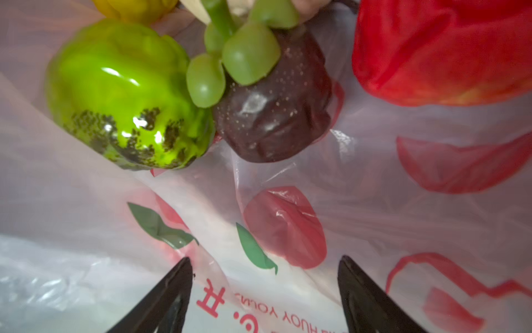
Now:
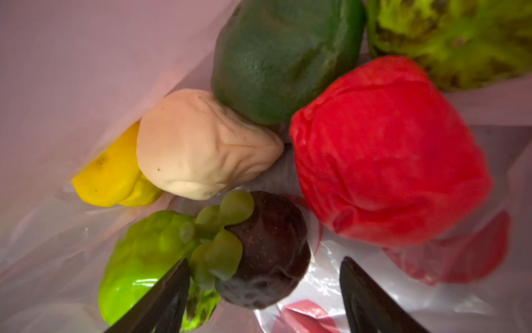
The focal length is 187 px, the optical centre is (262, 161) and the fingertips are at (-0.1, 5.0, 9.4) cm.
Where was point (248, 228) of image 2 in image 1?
[286, 40]
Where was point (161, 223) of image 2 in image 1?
[148, 30]
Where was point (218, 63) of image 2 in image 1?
out of view
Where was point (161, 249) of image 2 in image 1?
[145, 50]
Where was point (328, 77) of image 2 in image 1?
out of view
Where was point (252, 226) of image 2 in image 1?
[291, 40]
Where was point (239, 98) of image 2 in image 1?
out of view
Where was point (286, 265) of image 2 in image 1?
[319, 101]
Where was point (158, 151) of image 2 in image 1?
out of view
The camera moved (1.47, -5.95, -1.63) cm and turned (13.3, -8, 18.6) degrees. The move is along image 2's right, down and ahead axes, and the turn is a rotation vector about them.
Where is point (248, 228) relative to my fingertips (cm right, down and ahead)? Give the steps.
Same point in image 1: (286, 40)
Lens distortion: small
With the camera's turn undone = (286, 40) rotated by (-13.3, 8, -18.6) degrees = (279, 88)
Disparity in y = 88 - 228 = -140 px
Pixels from centre = 88 - 161 = -73 px
Depth = (focal length * move down - pixels from centre * move ahead) / disparity = (187 * (-5.95) - (-73) * (-1.63)) / (-140) = (-1112.65 - 118.99) / (-140) = -1231.64 / (-140) = 8.8 cm
Right of the camera ≈ -0.7 cm
Down from the camera ≈ 2.9 cm
From the fingertips = (right, down, depth) - fingertips = (-0.7, 2.9, 8.8) - (-0.1, 5.0, 9.4) = (-0.6, -2.1, -0.6) cm
Would closing now pinch that exact spot? no
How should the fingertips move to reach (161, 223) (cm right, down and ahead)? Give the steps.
Same point in image 1: (148, 30)
Lens distortion: small, but non-square pixels can throw off triangulation
Estimated depth ≈ 11.8 cm
Right of the camera ≈ -6.4 cm
Down from the camera ≈ 3.7 cm
From the fingertips = (right, down, depth) - fingertips = (-6.4, 3.7, 11.8) - (-0.1, 5.0, 9.4) = (-6.3, -1.3, 2.4) cm
Would closing now pinch that exact spot? no
